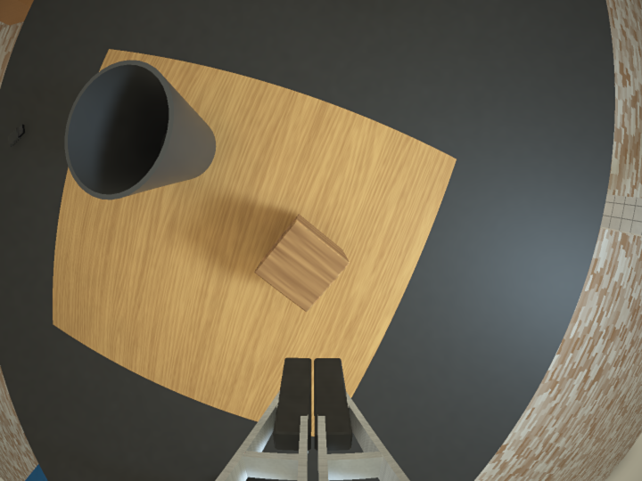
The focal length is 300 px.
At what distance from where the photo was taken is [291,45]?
0.234 metres

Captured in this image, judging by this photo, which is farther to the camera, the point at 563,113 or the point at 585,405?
the point at 585,405

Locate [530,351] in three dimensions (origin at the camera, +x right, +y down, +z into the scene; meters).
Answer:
(0.262, 0.139, 0.300)

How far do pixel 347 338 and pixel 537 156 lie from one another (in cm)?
27.9

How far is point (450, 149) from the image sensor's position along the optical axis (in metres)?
0.256

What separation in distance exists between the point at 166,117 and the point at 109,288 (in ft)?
0.617

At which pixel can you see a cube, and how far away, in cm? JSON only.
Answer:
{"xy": [302, 264], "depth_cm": 21.7}

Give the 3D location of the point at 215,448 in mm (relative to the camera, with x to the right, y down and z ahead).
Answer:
(-135, 266, 308)

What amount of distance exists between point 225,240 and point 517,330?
1.100 feet

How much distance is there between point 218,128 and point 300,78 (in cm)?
8.5

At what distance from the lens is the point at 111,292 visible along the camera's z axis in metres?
0.267

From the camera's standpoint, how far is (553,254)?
0.279 m

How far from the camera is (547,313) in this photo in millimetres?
292

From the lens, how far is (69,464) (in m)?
0.325

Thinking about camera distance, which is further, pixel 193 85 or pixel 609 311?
pixel 609 311

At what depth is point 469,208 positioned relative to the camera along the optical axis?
266 millimetres

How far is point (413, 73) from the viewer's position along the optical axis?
24.2cm

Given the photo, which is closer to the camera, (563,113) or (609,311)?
(563,113)

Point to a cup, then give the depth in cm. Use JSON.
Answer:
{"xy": [134, 134], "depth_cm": 19.9}
